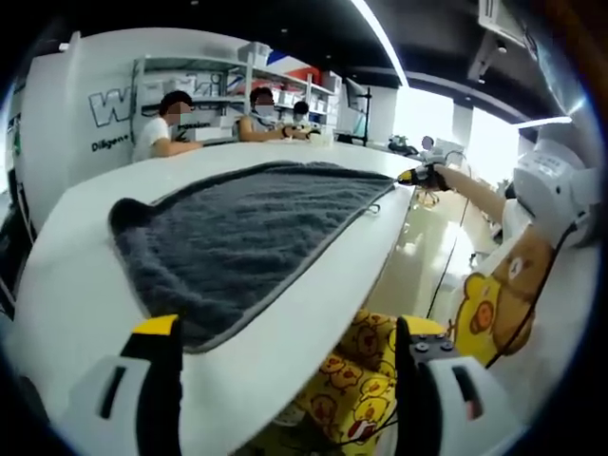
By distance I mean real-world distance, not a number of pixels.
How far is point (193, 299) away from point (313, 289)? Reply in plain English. The segment joining point (193, 299) and point (313, 289) has a length of 115 mm.
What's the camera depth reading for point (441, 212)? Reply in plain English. From where the picture was taken, point (441, 212) is about 2885 mm away.
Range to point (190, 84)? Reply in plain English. The camera sees point (190, 84) at a depth of 1634 mm.
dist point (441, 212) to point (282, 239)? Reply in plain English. Straight-line distance, point (441, 212) to point (282, 239): 3679 mm.
